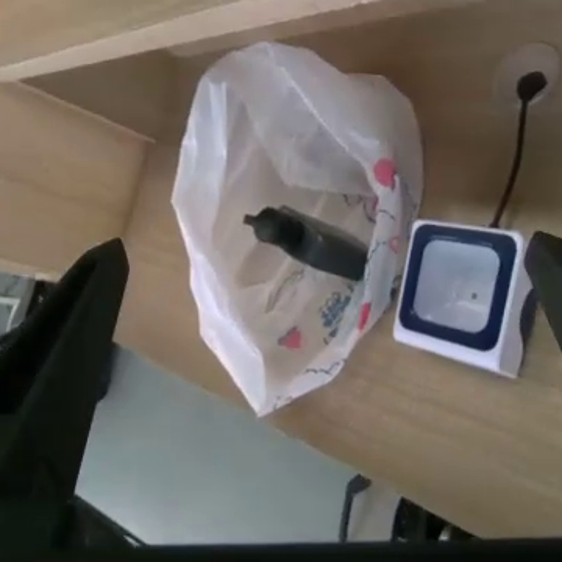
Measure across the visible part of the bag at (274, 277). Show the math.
Physical size: about 33.0 cm
Edge pixels: (244, 396), (328, 64)
Size in pixels = sqrt((328 - 244)^2 + (396 - 64)^2) = 342 px
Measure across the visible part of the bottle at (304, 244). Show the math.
Physical size: about 4.1 cm
Edge pixels: (298, 259), (316, 219)
Size in pixels = sqrt((316 - 298)^2 + (259 - 219)^2) = 44 px
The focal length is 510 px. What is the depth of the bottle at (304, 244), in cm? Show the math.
Depth = focal length * physical size / size in pixels = 510 * 4.1 / 44 = 47.5 cm
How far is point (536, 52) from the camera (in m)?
0.459
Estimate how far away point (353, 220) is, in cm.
54.9
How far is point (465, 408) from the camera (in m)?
0.433
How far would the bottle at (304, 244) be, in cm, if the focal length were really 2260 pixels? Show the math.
Depth = focal length * physical size / size in pixels = 2260 * 4.1 / 44 = 210.6 cm
